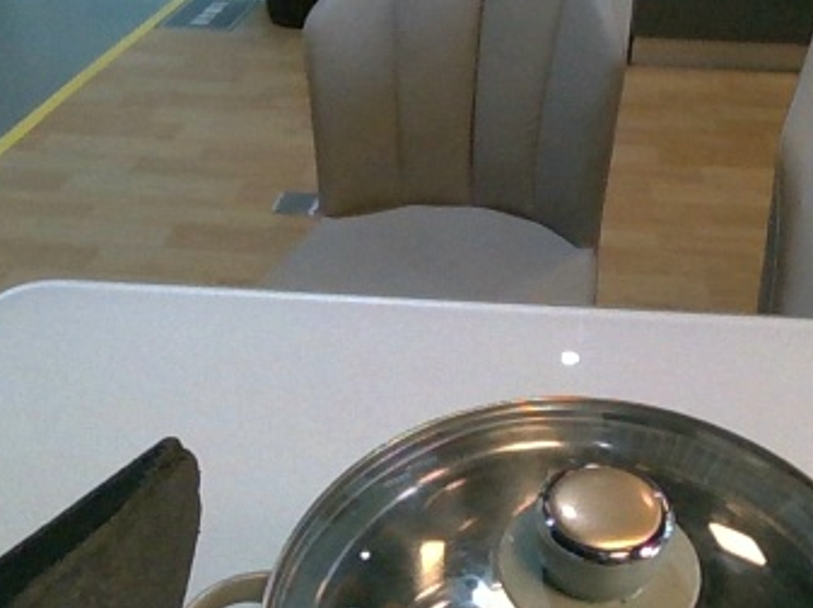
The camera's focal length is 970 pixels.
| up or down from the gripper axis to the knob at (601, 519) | down |
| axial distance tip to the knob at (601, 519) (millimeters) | 153 |
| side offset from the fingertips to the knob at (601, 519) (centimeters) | right 2 |
